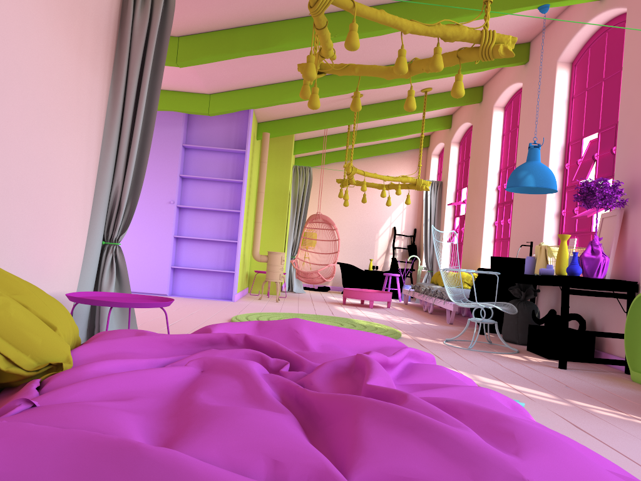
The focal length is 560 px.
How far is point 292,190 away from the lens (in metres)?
12.2

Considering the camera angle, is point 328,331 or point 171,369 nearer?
point 171,369

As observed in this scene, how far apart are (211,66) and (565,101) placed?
444 centimetres

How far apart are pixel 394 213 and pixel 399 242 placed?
762 mm

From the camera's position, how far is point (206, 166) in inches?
345

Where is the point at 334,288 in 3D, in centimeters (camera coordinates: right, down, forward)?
(36, 105, 1402)

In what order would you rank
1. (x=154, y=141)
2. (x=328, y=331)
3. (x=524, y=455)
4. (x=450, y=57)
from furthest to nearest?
(x=154, y=141) > (x=450, y=57) > (x=328, y=331) > (x=524, y=455)

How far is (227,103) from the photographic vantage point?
7.77 m

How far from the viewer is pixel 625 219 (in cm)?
523

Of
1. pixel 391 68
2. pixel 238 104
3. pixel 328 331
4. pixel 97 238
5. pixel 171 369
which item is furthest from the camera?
pixel 238 104

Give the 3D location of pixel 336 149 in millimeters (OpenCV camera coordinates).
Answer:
(394, -2407, 13707)

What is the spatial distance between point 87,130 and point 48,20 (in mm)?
805

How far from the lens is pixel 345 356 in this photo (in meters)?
2.14

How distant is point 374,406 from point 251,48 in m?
5.18

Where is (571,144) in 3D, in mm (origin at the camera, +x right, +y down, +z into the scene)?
(3109, -1271, 6884)

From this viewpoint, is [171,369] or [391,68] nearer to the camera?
[171,369]

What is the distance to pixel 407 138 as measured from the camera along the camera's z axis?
13861 millimetres

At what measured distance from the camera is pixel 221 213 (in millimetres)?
8768

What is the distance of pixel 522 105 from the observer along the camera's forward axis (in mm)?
8048

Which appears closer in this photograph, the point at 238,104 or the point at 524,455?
the point at 524,455

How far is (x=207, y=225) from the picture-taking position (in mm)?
8752

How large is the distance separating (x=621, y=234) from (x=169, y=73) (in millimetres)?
5466

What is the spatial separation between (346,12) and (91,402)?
5.38 m
